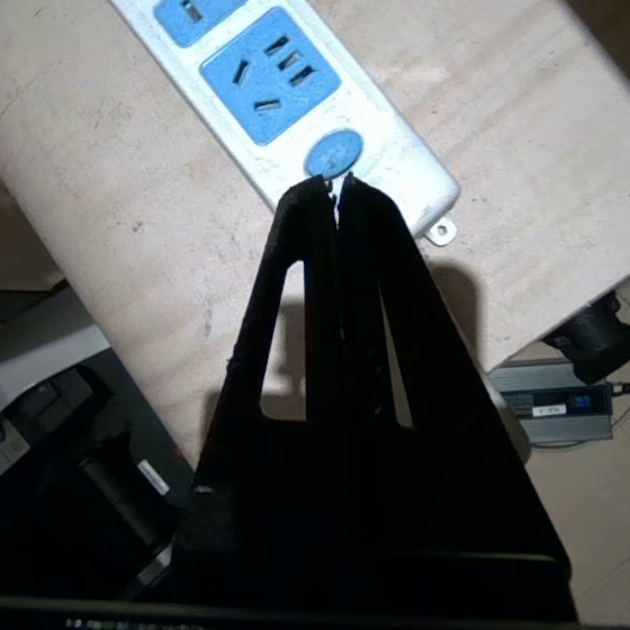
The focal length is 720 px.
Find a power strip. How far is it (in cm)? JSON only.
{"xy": [294, 108], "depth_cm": 24.0}
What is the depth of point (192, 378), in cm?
24.3
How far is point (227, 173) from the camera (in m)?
0.245
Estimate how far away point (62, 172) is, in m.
0.253
